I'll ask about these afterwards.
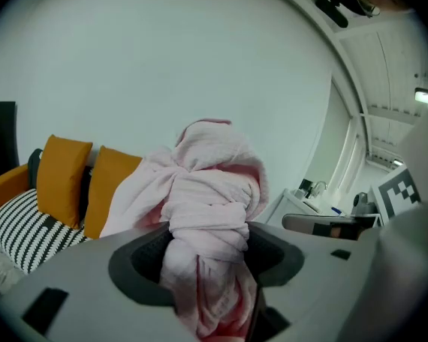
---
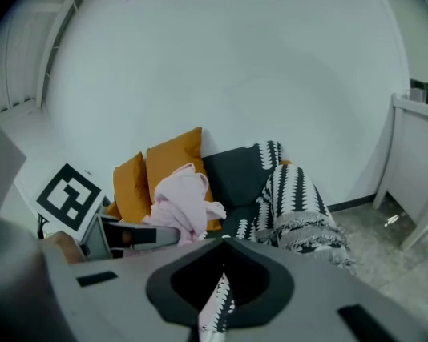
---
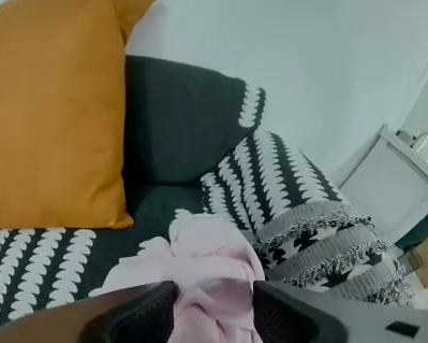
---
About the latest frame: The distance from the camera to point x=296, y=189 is 25.6 centimeters.
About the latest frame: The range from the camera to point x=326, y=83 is 47.9 centimeters.
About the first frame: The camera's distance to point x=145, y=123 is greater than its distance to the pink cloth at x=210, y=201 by 42.8 centimeters.
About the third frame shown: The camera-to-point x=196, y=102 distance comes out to 37.9 centimeters.
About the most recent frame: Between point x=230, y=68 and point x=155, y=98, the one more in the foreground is point x=155, y=98.
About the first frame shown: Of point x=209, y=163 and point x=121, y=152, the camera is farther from point x=121, y=152.
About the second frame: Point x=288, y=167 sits 44.5 centimeters from the camera.
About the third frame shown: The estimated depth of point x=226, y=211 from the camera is 38.2 centimeters.
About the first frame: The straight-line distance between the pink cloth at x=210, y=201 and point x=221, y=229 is 2.4 centimeters.
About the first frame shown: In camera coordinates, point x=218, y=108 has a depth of 60.3 centimeters.
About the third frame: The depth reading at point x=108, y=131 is 23.3 centimeters.
